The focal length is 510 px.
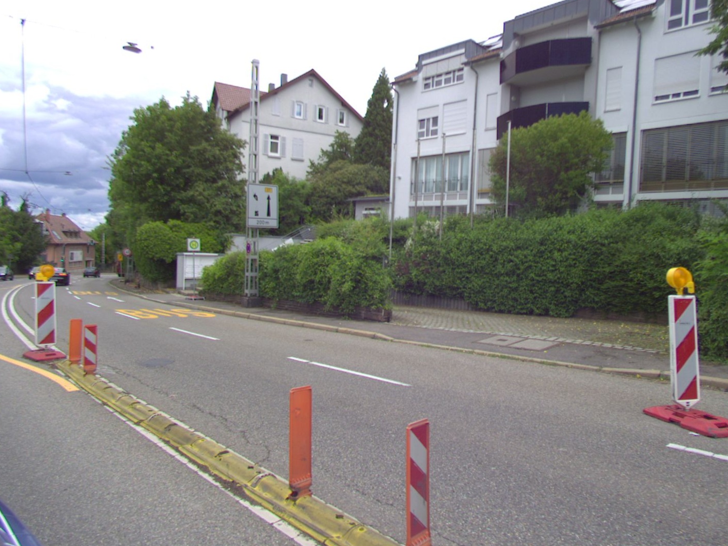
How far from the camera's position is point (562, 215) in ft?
57.4

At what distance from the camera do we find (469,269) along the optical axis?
692 inches

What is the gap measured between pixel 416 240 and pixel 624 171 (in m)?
9.59

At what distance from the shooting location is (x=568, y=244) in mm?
14841

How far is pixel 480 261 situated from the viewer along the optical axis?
56.3ft

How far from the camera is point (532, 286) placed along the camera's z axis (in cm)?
1556

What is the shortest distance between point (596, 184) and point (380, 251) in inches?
354

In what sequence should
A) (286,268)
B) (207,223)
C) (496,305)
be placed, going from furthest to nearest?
(207,223) > (286,268) > (496,305)

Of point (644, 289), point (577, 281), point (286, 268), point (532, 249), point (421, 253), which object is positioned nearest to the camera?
point (644, 289)

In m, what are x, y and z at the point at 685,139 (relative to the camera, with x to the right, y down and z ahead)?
(12.71, -5.12, 19.18)

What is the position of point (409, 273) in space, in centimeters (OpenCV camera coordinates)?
(179, 1, 2003)

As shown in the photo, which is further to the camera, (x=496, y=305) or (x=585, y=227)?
(x=496, y=305)

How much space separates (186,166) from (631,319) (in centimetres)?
2982

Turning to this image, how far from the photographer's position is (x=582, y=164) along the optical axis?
1693 centimetres

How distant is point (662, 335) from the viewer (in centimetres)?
1056

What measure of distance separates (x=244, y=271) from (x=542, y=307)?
11.8m

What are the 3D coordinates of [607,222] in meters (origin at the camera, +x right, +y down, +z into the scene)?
(7.15, -1.42, 14.47)

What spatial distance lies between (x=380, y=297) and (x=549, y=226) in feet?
19.4

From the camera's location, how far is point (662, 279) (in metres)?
12.6

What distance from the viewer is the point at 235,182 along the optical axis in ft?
119

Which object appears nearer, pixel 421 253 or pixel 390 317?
pixel 390 317

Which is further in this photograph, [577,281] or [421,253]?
[421,253]

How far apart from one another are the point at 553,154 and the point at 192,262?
875 inches
